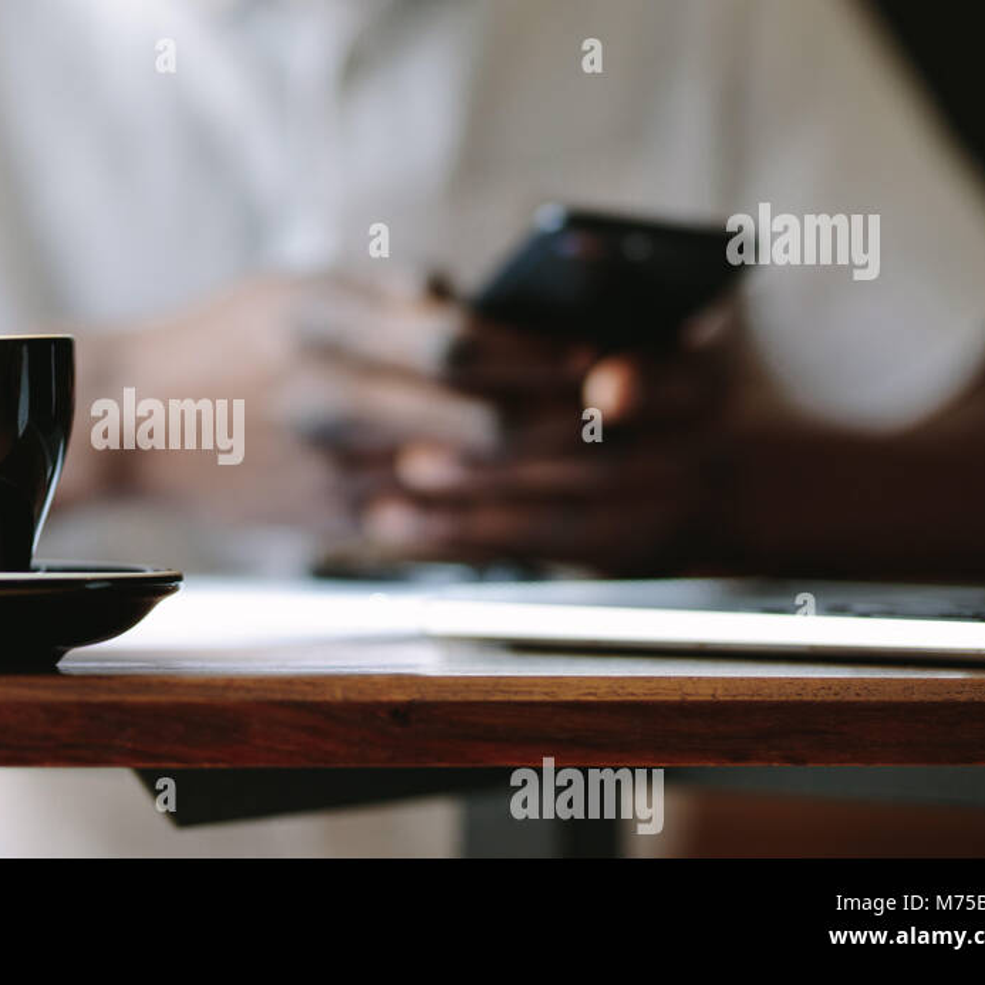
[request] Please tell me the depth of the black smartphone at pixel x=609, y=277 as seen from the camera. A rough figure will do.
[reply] 91 centimetres
